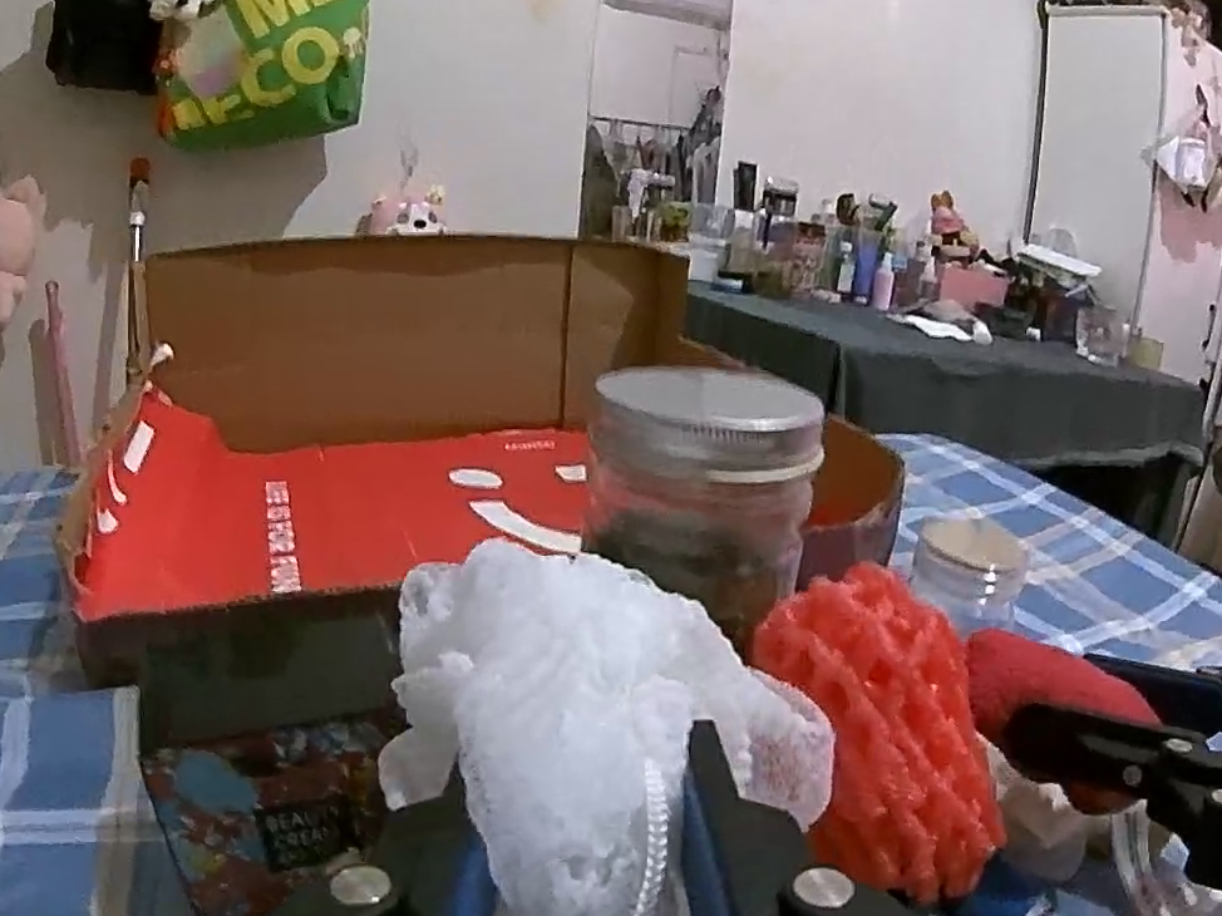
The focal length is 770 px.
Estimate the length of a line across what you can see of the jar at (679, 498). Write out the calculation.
True size ≈ 5.2 cm
Endpoints: (589, 481), (803, 523)
Size in pixels = √((803 - 589)² + (523 - 481)²) = 218 px
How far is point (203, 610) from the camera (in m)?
0.234
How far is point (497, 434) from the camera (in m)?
0.531
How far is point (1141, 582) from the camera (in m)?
0.393
